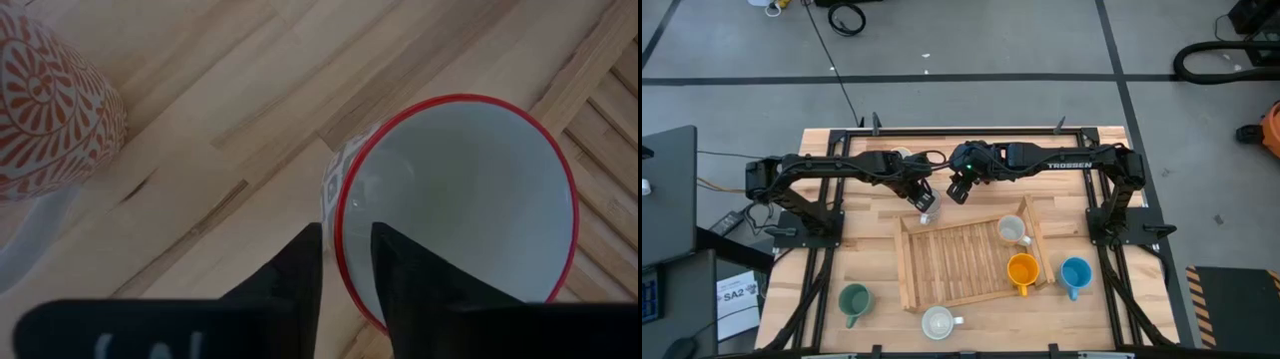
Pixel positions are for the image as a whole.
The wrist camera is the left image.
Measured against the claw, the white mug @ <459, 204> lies right.
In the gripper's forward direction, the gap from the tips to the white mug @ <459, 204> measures 37 millimeters.
